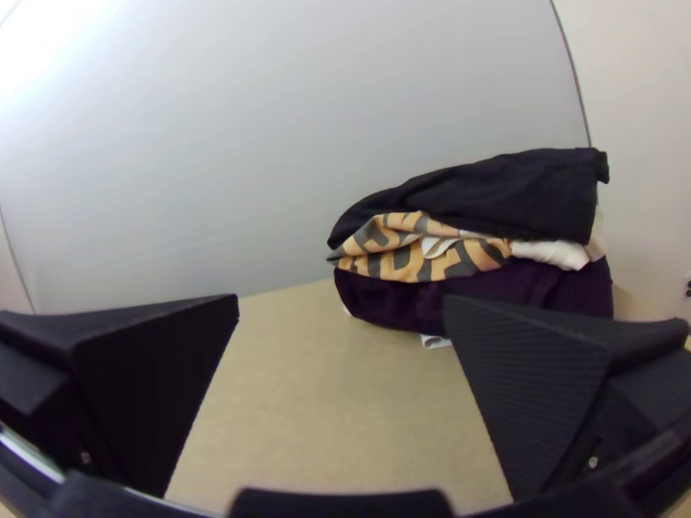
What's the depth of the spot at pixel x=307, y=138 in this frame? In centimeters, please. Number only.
62.0
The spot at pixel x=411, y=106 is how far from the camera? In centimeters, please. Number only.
59.1
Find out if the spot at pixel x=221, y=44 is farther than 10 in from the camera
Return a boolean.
True
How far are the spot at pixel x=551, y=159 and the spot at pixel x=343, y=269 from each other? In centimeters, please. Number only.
25.3
